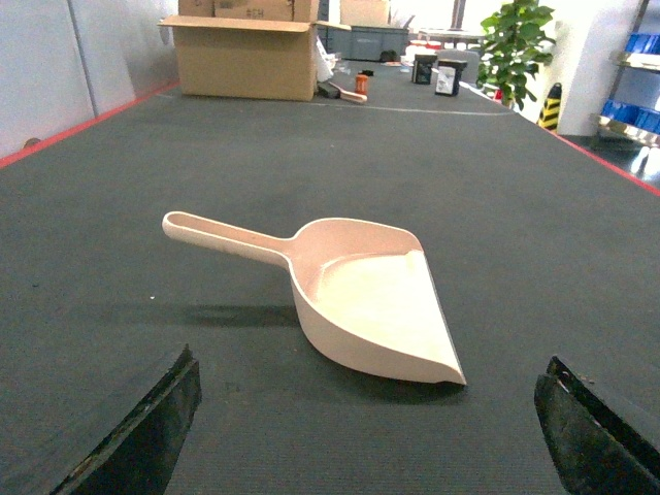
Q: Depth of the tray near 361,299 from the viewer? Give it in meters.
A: 0.453
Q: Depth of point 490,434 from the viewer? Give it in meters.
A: 0.318
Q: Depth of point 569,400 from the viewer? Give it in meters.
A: 0.088
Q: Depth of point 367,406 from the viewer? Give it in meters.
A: 0.336
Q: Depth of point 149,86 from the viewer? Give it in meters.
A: 1.421
